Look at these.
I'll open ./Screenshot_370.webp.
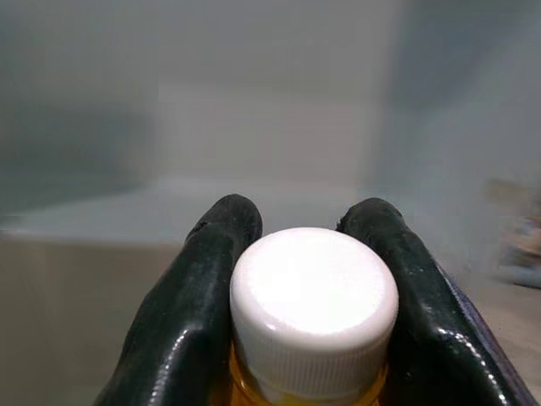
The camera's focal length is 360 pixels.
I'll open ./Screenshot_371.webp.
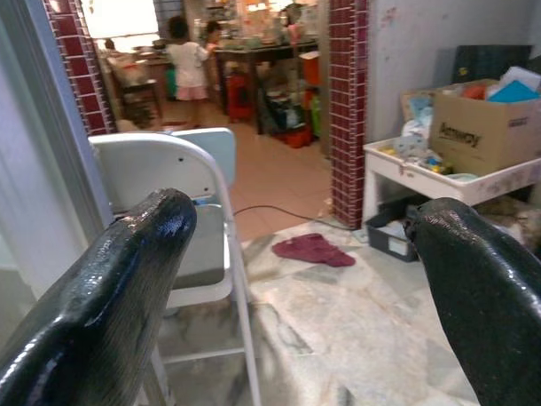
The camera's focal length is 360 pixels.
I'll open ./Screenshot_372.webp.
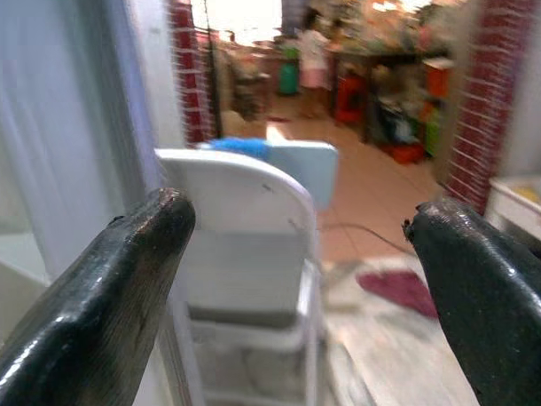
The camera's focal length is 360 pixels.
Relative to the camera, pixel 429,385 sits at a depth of 0.946 meters.
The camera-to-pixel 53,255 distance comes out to 0.367 meters.
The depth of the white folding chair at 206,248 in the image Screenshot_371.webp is 0.885 meters.
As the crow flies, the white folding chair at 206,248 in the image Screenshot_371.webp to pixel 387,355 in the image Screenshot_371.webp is 0.609 meters.
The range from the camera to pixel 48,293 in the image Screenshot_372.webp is 0.059 meters.
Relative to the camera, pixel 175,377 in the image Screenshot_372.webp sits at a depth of 0.499 meters.
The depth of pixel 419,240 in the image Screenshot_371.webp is 0.094 meters.
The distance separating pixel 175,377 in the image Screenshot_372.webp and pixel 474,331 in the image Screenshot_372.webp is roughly 0.511 meters.
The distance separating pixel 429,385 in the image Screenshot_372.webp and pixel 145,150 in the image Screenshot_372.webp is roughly 0.963 meters.
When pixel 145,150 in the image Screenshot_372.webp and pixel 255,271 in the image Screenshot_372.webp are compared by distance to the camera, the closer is pixel 145,150 in the image Screenshot_372.webp.
